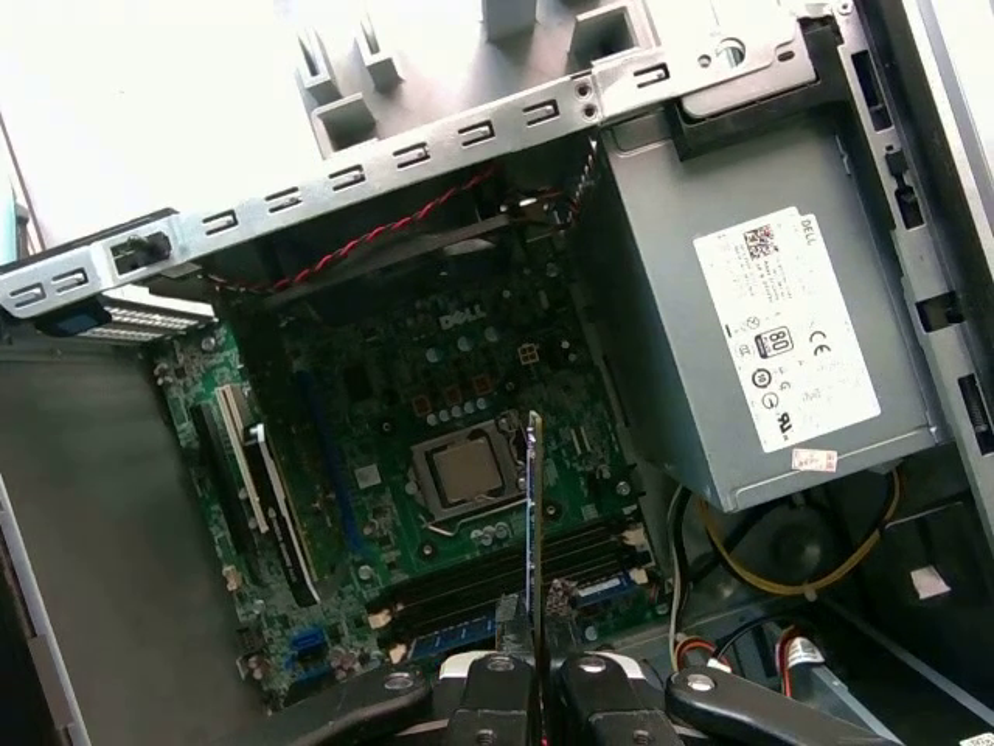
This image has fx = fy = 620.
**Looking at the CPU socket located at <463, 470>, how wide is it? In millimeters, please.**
56 millimeters

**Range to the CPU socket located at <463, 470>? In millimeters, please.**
349 millimeters

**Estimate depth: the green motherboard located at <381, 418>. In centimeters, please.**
35.4 centimeters

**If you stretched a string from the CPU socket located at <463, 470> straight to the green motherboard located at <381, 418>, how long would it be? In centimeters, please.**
5.6 centimeters

